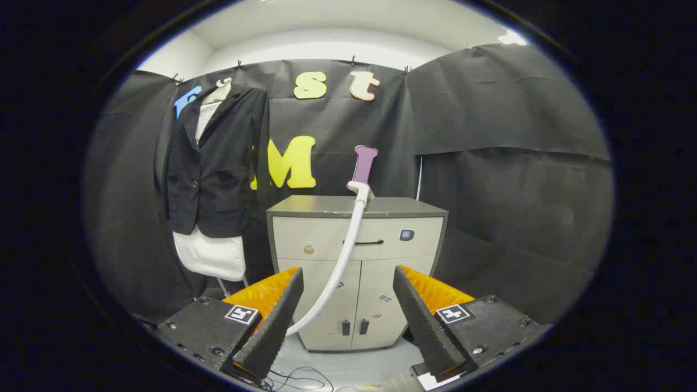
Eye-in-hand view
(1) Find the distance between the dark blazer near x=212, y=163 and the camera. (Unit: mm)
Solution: Approximately 459 mm.
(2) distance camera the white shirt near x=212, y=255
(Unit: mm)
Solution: Approximately 464 mm.
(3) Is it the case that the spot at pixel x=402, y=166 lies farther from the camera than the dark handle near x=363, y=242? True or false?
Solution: True.
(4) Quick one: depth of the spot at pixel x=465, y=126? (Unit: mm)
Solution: Approximately 613 mm.
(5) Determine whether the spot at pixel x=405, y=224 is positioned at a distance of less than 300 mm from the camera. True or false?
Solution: False.
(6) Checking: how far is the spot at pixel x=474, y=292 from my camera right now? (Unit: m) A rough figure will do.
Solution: Approximately 0.56 m.
